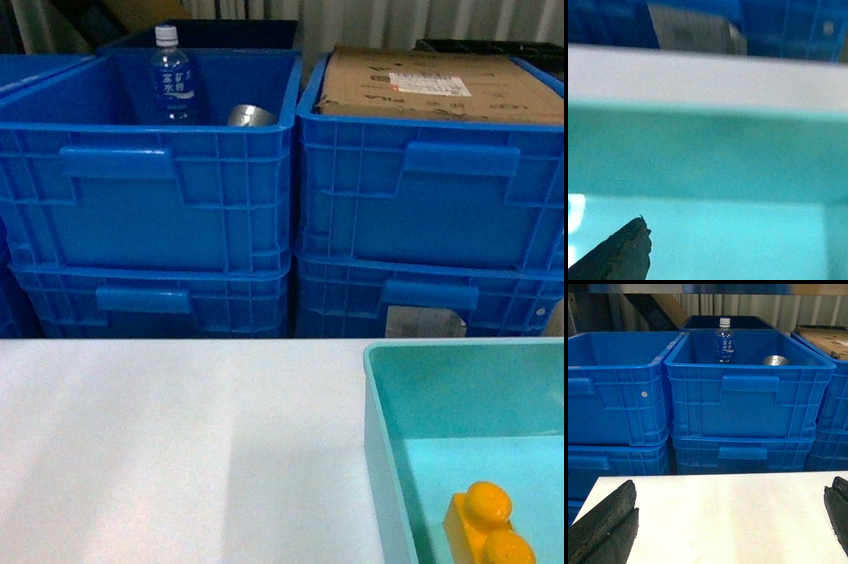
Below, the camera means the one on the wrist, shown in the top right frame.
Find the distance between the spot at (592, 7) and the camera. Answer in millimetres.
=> Depth: 413 millimetres.
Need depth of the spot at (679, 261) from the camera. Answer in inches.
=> Close to 10.7 inches.
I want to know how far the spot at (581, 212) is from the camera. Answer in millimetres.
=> Roughly 291 millimetres from the viewpoint.
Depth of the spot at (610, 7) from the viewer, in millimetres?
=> 407 millimetres.
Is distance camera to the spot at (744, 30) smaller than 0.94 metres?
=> yep
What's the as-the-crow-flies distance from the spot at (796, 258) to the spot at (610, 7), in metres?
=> ~0.289 metres
